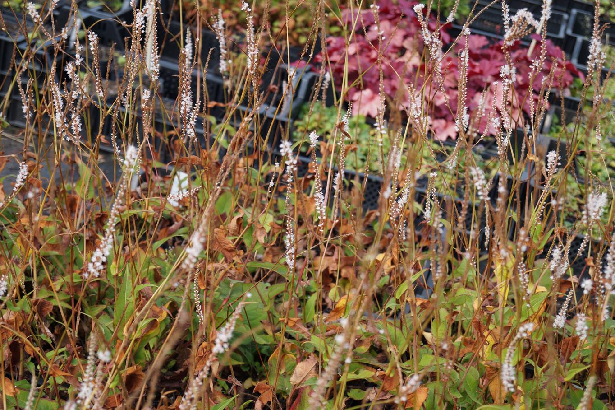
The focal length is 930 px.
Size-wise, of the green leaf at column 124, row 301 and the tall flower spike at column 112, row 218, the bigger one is the tall flower spike.
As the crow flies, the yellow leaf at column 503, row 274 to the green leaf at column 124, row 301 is 0.68 meters.
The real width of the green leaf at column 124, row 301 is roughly 0.03 meters.
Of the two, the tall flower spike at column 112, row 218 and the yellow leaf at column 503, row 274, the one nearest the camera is the tall flower spike.
